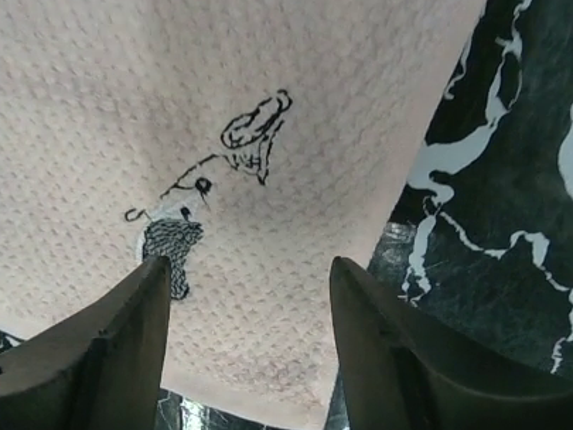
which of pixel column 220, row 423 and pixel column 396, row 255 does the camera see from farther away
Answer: pixel column 220, row 423
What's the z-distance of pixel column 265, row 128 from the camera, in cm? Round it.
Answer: 16 centimeters
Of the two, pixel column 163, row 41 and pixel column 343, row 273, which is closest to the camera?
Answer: pixel column 343, row 273
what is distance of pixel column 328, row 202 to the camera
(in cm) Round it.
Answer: 17 centimeters
